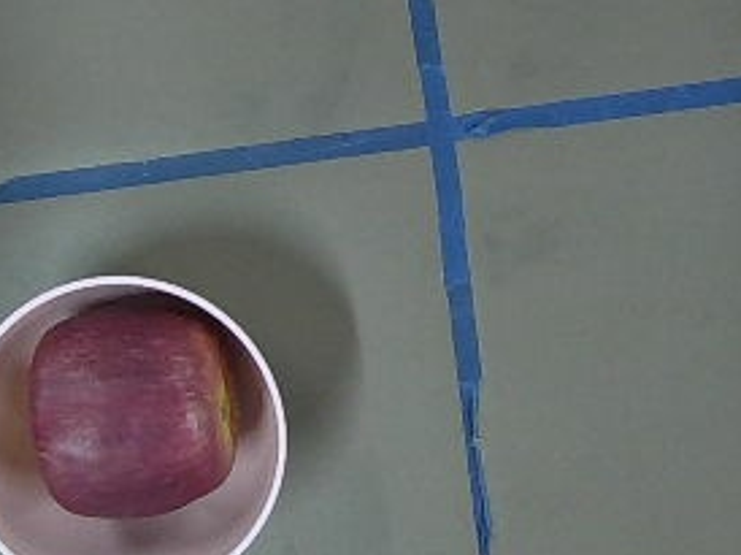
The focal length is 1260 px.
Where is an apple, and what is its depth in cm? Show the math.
Position in the image: (133, 410)
Endpoints: (111, 300), (153, 513)
Apparent span = sqrt((153 - 111)^2 + (513 - 300)^2) = 217 px
Real span ≈ 8.1 cm
Distance = focal length * real span / apparent span = 1260 * 8.1 / 217 = 47.0 cm
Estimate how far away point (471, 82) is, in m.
0.501
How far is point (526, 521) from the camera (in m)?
0.518
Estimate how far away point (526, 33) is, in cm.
50.0
